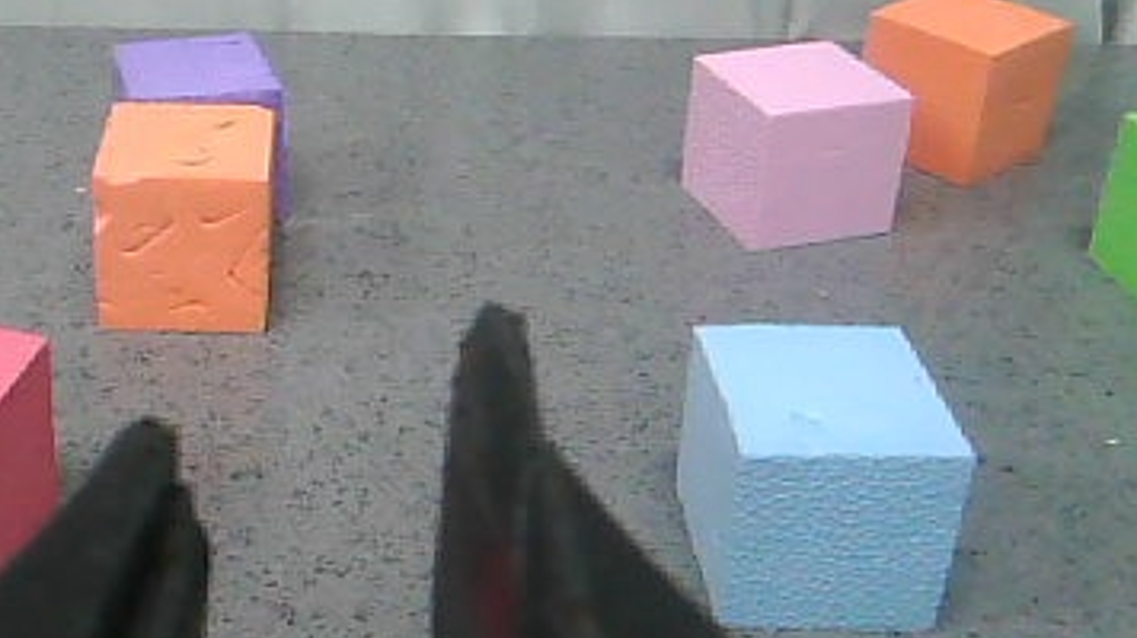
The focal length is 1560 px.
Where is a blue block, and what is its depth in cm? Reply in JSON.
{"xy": [828, 457], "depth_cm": 40.2}
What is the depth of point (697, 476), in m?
0.453
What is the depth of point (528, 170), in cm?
67.7
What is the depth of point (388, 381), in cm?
53.1
